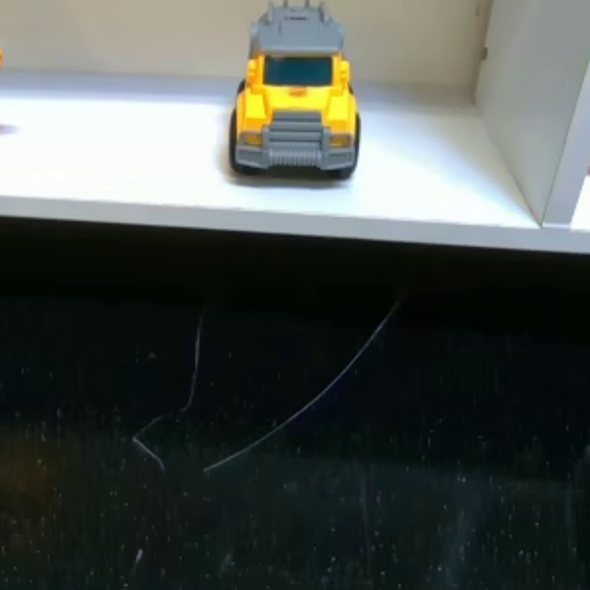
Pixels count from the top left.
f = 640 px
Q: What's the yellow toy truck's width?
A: About 52 mm.
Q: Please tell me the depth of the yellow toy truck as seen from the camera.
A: About 290 mm.
